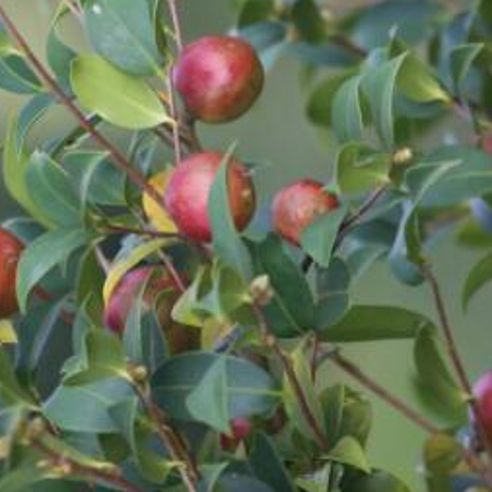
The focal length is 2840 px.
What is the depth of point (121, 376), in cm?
91.5
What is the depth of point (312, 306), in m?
0.94
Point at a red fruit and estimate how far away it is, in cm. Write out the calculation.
Position in the image: (218, 78)
Endpoints: (183, 98), (257, 57)
Span in pixels = √((257 - 183)² + (98 - 57)²) = 85 px
Physical span ≈ 3.0 cm
Distance from the camera = focal length · physical span / span in pixels = 2840 · 3.0 / 85 = 100.2 cm
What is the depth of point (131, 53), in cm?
96.8
